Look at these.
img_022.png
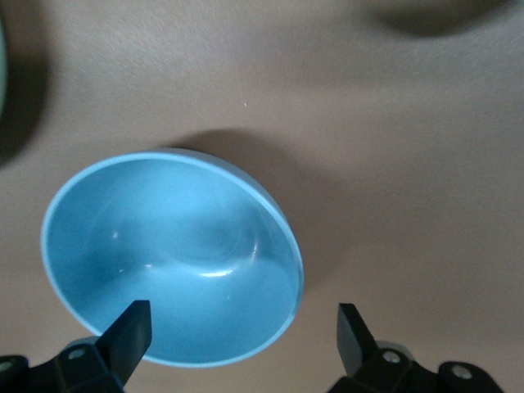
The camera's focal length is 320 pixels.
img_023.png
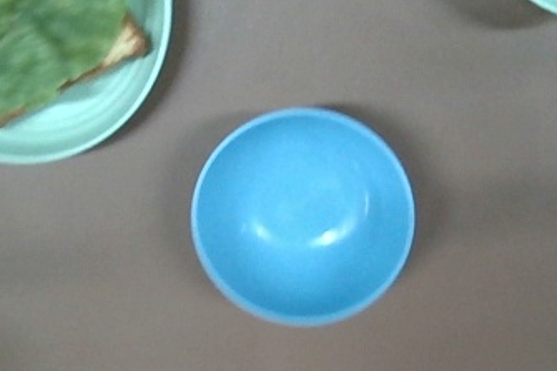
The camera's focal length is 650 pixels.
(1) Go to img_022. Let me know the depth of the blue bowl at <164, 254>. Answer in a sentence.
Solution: The scene depth at the blue bowl at <164, 254> is 21.0 centimeters.
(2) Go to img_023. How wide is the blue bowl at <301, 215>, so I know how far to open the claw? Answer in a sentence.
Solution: Side to side, the width of the blue bowl at <301, 215> is about 13.7 centimeters.
